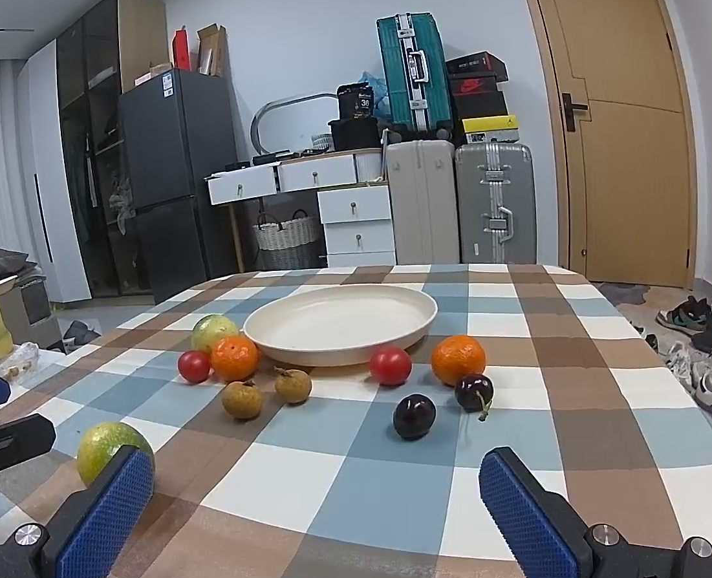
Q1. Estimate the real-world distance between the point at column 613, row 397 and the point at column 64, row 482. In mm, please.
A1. 399 millimetres.

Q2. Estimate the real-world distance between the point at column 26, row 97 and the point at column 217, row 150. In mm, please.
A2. 2189 millimetres.

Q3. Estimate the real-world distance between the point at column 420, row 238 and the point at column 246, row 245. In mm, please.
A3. 1074 millimetres.

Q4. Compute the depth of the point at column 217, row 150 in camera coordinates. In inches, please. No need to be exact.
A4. 88 inches.

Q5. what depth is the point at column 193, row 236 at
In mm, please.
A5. 2151 millimetres.

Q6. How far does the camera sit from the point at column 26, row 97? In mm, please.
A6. 2286 millimetres.

